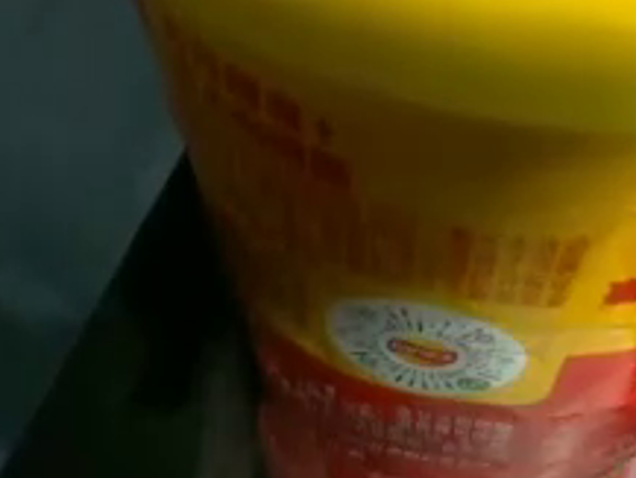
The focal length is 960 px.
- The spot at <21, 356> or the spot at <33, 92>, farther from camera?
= spot at <33, 92>
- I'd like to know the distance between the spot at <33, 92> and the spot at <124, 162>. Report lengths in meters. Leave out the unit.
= 0.040
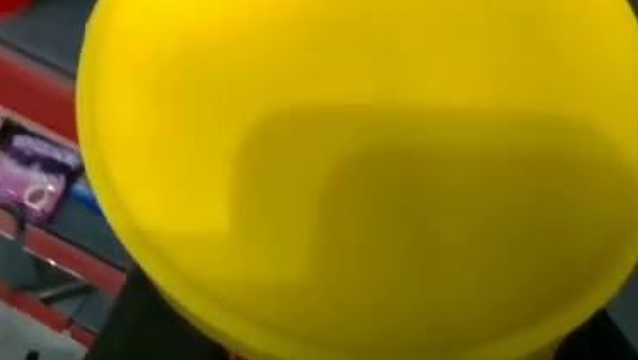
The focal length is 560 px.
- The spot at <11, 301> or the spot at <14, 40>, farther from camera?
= spot at <11, 301>
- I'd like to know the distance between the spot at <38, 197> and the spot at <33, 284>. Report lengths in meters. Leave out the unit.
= 0.414
